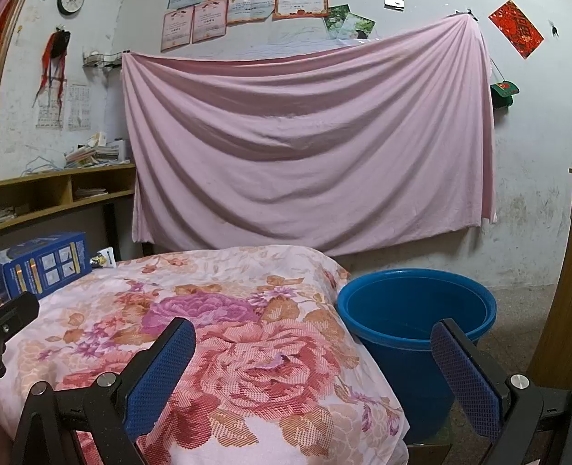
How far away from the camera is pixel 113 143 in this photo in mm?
1289

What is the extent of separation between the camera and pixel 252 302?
335mm

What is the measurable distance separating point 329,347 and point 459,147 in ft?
4.07

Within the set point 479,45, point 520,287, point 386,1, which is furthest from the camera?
point 520,287

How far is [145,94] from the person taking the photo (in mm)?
1228

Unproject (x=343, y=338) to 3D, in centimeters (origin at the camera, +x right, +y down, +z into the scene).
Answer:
(6.3, 11.7, 29.2)

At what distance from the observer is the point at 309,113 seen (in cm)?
121.0

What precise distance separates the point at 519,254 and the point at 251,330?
1.65 metres

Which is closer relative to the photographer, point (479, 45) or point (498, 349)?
point (498, 349)

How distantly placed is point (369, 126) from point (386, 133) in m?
0.09

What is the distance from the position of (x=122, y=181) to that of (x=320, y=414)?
150.3 centimetres

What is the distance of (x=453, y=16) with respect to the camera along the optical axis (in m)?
0.96

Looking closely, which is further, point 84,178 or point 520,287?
point 520,287

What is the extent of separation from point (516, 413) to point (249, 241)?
1.29 m

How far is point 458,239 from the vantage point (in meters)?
1.25

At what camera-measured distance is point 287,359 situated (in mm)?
219

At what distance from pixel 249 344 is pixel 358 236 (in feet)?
3.55

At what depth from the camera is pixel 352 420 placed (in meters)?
0.17

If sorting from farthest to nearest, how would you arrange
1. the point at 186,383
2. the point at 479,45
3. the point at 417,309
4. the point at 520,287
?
1. the point at 520,287
2. the point at 479,45
3. the point at 417,309
4. the point at 186,383

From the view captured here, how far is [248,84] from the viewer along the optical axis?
1185 mm

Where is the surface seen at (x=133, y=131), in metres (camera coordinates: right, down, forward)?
(-0.800, -0.522, 1.248)

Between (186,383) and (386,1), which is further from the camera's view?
(386,1)

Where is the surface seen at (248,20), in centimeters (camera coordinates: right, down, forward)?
(-22.2, -110.4, 116.4)
